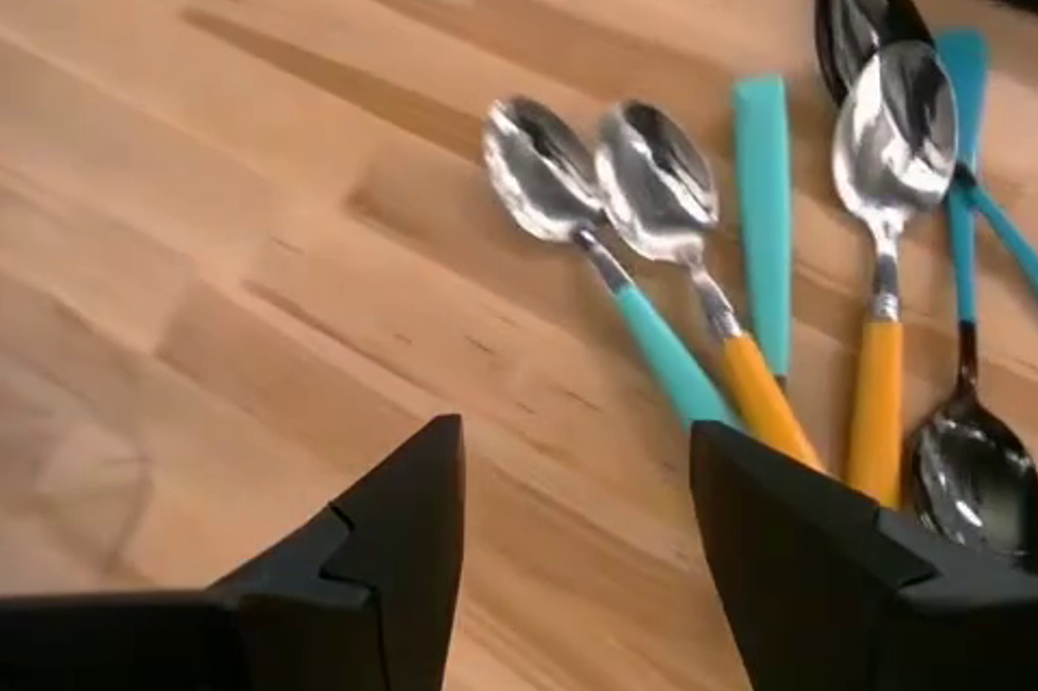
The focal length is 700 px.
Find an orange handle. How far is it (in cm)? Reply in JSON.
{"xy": [768, 414], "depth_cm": 23.3}
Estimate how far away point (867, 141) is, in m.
0.243
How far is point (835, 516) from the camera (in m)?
0.073
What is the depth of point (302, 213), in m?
0.287
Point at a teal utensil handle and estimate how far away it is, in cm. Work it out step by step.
Position in the image: (759, 96)
Opposite edges: (759, 79), (773, 371)
Span in pixels = √((773 - 759)² + (371 - 79)²) = 292 px
Real span ≈ 10.4 cm
Distance = focal length · real span / span in pixels = 700 · 10.4 / 292 = 24.9 cm
